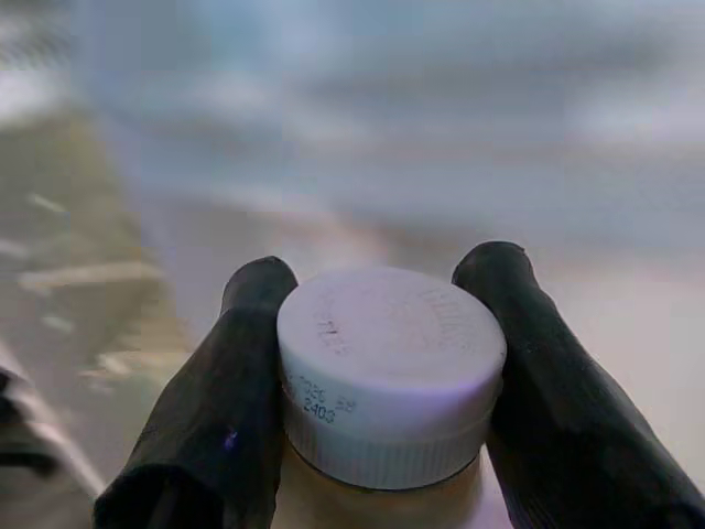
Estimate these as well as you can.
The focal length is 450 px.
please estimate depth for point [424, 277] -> 8.3 centimeters.
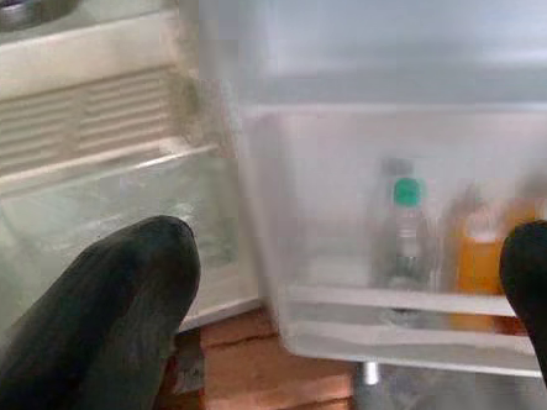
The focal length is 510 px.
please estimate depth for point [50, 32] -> 57.6 centimeters.
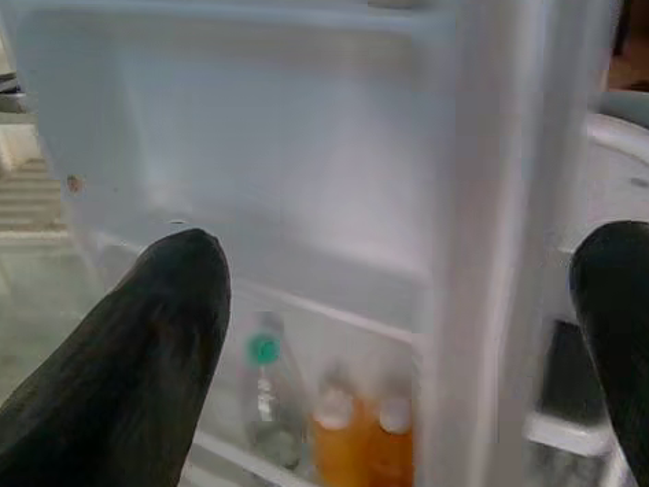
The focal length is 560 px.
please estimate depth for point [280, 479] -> 54.6 centimeters.
